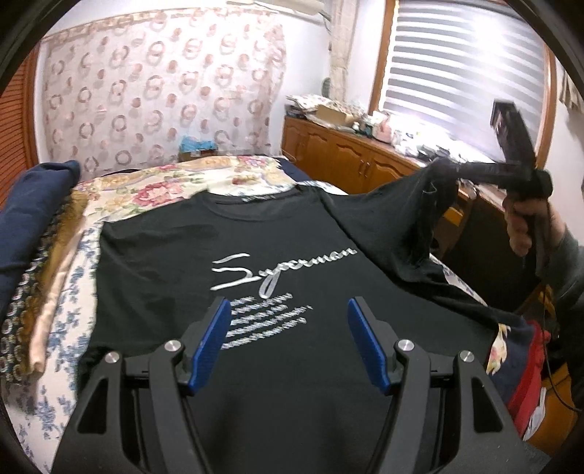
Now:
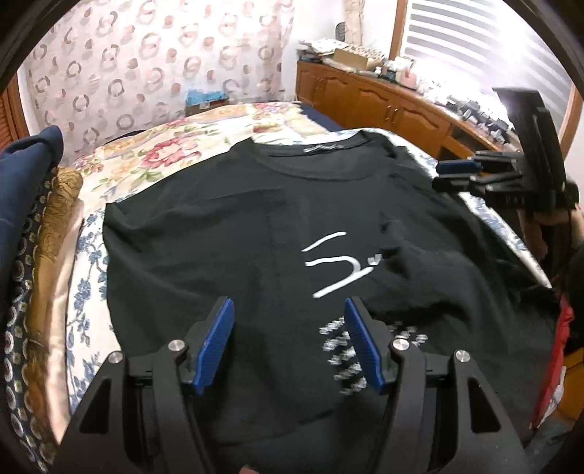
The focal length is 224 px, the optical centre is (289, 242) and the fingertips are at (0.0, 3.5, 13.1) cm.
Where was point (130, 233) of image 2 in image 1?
[117, 242]
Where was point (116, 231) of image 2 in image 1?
[107, 239]
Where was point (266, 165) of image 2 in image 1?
[211, 210]
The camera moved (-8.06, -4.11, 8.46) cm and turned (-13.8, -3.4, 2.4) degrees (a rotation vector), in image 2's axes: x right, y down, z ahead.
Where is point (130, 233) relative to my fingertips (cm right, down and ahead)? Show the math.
Same point in image 1: (117, 242)
Lens distortion: too large to triangulate
Depth by eye ≈ 15.8 cm
Right of the camera ≈ -13.7 cm
Down from the camera ≈ -0.8 cm
From the fingertips = (right, down, depth) - fingertips = (-13.7, -0.8, 15.8) - (0.0, 3.5, 13.1) = (-13.7, -4.3, 2.7) cm
Between the fingers? no
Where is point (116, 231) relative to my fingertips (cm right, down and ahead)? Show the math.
Same point in image 1: (107, 239)
Lens distortion: too large to triangulate
Depth by eye ≈ 15.7 cm
Right of the camera ≈ -15.6 cm
Down from the camera ≈ -1.0 cm
From the fingertips = (right, down, depth) - fingertips = (-15.6, -1.0, 15.7) - (0.0, 3.5, 13.1) = (-15.6, -4.5, 2.6) cm
Between the fingers? no
